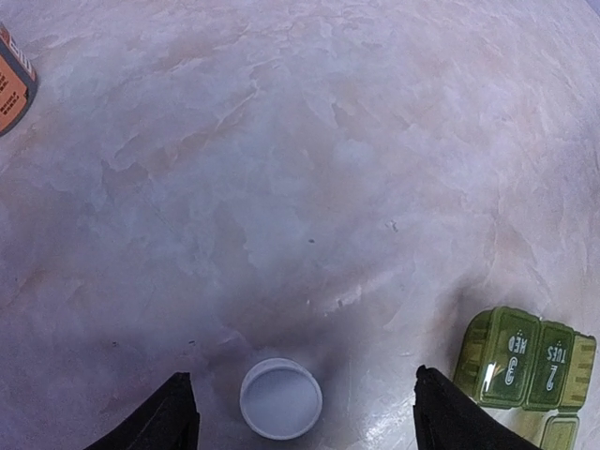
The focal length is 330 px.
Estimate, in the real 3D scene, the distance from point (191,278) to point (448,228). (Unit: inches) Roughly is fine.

The direct distance between point (191,278) and point (448,228) works out to 5in.

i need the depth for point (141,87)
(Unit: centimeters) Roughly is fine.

The range from the camera to point (141,87) is 14cm.

